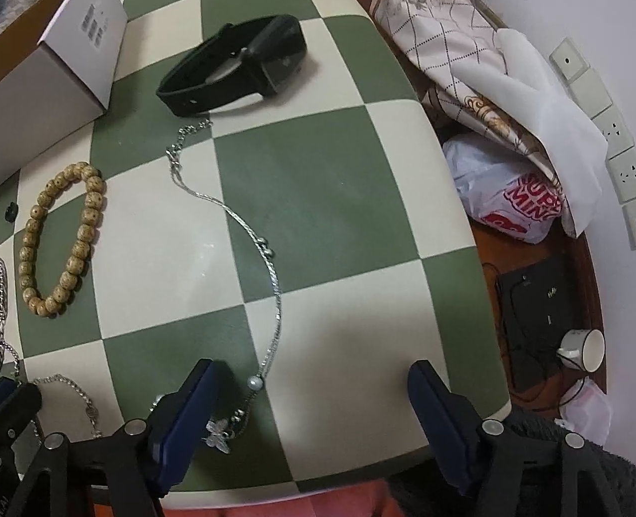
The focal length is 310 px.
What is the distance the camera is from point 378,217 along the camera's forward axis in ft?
0.43

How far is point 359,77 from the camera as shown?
0.15 m

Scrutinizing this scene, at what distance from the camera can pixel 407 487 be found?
214 millimetres

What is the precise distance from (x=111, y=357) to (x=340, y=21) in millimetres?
233

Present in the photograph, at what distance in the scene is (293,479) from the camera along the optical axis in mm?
111

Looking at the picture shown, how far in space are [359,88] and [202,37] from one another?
11.2cm

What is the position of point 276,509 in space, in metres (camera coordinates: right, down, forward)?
(-0.086, 0.528, 0.492)

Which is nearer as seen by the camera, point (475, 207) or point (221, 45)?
point (221, 45)

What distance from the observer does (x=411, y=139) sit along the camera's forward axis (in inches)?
5.51

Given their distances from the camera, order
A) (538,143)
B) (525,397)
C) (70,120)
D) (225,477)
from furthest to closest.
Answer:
(525,397)
(538,143)
(70,120)
(225,477)

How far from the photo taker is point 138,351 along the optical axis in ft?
0.40

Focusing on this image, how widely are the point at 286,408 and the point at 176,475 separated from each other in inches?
2.46

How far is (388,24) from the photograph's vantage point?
1.592 feet

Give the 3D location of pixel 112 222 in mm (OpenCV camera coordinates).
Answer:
(-104, -20, 131)

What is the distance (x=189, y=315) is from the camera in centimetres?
12.4

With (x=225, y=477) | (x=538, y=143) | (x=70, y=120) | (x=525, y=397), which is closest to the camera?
(x=225, y=477)

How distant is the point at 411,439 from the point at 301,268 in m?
0.09

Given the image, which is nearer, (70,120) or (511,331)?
(70,120)

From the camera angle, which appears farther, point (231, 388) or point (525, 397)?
point (525, 397)

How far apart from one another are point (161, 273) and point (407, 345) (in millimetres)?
113

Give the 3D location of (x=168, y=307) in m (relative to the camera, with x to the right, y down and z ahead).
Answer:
(-0.066, 0.021, 0.124)

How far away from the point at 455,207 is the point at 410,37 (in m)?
0.53

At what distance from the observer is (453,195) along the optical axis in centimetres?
13.6
